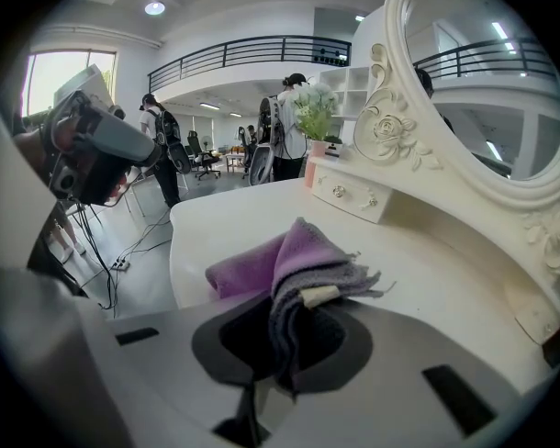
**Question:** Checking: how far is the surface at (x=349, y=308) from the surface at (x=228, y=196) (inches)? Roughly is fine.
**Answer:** ~12 in.

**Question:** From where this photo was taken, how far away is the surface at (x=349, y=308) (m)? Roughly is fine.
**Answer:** ~0.07 m.

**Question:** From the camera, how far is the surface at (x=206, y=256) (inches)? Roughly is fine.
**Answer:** ~6 in.

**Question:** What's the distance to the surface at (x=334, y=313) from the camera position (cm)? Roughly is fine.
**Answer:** ~6 cm.

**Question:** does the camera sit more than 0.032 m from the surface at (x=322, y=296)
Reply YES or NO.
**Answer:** YES.

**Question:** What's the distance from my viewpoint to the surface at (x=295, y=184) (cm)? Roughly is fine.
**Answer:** ~41 cm.

